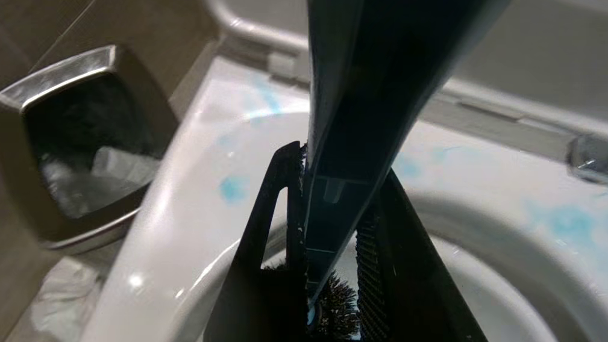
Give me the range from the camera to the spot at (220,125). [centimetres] 25.7 centimetres.
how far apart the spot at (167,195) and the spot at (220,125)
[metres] 0.058 metres.
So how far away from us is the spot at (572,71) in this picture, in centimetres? 22.1 centimetres.
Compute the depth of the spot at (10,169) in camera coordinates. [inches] 14.3 inches.
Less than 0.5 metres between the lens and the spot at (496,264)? Yes.
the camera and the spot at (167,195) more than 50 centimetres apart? No.
